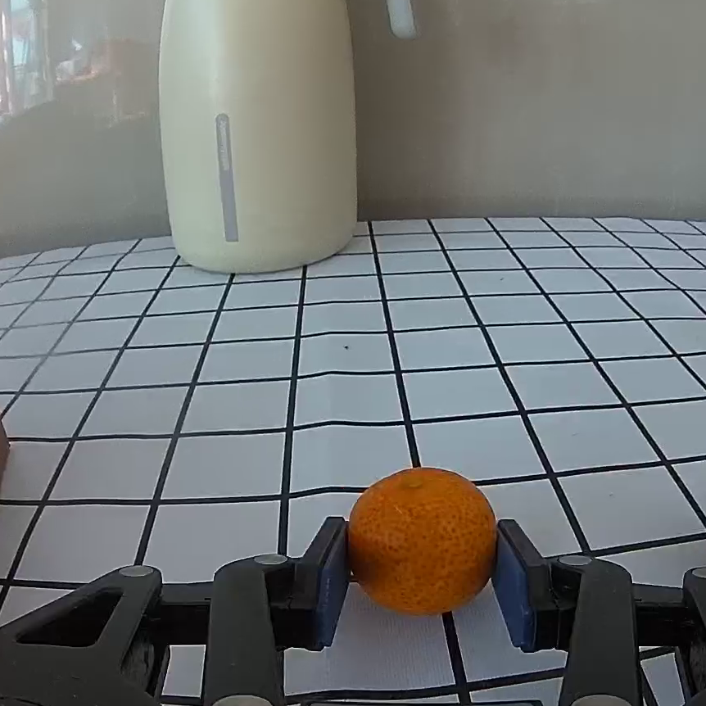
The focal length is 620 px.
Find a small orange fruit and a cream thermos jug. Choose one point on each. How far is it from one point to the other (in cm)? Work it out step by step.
Small orange fruit: pixel (420, 539), depth ~ 13.2 cm
Cream thermos jug: pixel (256, 74), depth ~ 31.6 cm
Offset across the image ~ 23.7 cm
Depth offset = 31.6 - 13.2 = 18.4 cm
Total distance = sqrt(offset across the image**2 + depth offset**2) = sqrt(23.7**2 + 18.4**2) = 30.0 cm
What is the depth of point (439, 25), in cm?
42.9
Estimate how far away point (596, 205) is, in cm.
51.8
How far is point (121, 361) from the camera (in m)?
0.283
